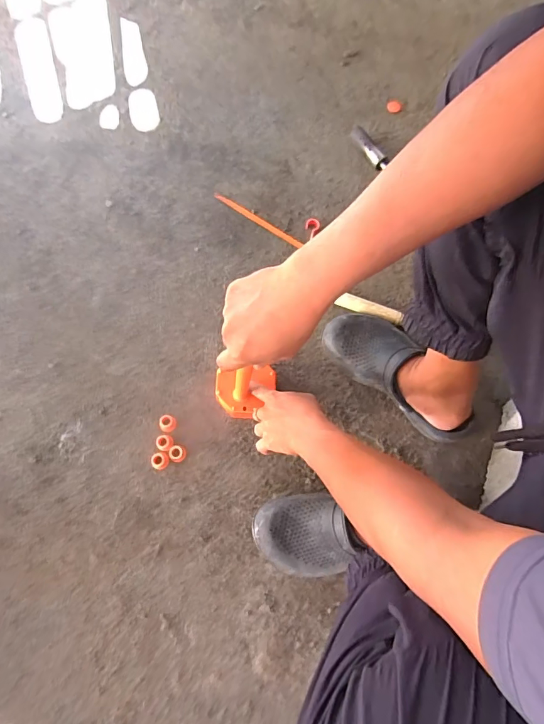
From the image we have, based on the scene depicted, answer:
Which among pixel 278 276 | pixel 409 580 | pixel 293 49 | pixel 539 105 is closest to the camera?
pixel 539 105

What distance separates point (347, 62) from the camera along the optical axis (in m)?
0.930

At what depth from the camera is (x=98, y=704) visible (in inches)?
23.12

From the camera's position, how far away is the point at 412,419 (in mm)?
698

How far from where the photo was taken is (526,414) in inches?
17.35

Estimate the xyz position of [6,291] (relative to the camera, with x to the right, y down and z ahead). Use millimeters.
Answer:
(-476, -126, 742)

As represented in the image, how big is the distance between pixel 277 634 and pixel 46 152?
984 millimetres

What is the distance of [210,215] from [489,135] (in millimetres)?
614

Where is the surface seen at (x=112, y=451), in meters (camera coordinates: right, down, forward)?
(-0.265, 0.148, 0.682)

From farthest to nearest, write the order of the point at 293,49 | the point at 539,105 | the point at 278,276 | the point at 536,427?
the point at 293,49, the point at 536,427, the point at 278,276, the point at 539,105

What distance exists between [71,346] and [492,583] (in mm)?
704

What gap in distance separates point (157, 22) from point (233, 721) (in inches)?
52.09

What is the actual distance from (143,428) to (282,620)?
37.2 cm

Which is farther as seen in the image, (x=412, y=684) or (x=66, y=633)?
(x=66, y=633)

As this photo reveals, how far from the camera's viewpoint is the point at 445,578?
0.259 m

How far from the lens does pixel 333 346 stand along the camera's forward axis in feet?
2.315

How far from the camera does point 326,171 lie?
2.785 ft

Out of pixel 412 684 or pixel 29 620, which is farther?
pixel 29 620

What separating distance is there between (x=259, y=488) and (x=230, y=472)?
0.054 metres

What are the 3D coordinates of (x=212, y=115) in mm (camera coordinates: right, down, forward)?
(-124, -514, 875)

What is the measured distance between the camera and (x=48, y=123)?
852mm

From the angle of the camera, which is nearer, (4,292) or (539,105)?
(539,105)

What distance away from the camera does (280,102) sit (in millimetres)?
900
